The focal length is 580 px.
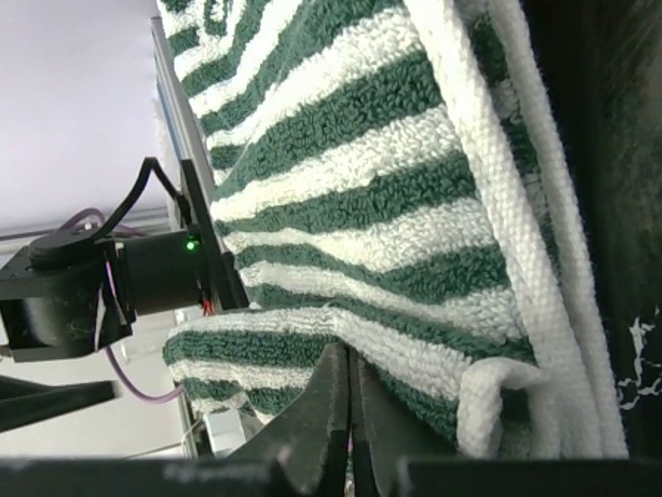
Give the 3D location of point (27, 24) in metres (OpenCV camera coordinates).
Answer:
(-0.300, -0.221, 0.593)

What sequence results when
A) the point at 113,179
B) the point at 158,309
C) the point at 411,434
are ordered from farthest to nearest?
the point at 113,179 > the point at 158,309 > the point at 411,434

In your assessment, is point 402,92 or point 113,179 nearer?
point 402,92

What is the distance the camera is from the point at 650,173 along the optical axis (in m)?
0.08

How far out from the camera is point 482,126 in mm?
87

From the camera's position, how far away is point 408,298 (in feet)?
0.38

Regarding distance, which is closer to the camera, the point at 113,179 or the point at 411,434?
the point at 411,434

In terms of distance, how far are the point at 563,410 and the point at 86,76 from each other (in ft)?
2.23

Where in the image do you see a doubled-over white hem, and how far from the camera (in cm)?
(480,404), 8.6 cm

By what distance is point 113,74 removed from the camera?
0.66 m

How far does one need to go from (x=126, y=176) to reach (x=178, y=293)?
0.39 meters

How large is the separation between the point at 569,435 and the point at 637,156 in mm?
43

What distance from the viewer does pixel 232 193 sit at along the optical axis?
0.21 meters

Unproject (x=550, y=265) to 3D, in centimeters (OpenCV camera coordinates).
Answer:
(3.4, 0.3, 8.7)

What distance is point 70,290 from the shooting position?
1.306 ft

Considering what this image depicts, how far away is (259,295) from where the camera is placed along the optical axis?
21.7 cm

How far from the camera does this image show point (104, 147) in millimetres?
733

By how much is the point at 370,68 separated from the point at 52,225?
813 millimetres
